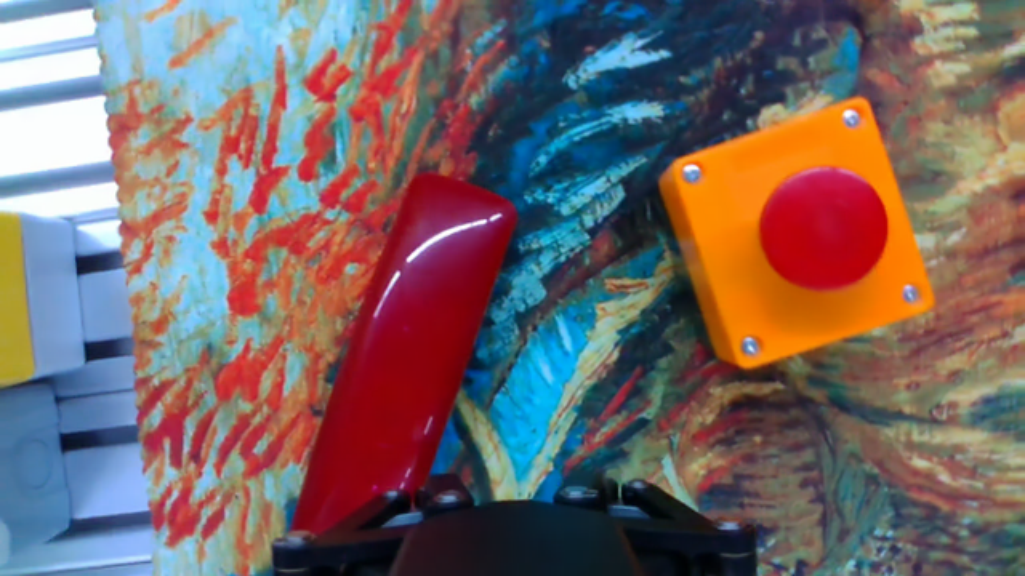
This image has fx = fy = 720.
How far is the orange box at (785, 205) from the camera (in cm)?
25.4
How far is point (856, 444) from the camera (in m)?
0.32
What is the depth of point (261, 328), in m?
0.33
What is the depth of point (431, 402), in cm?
28.9
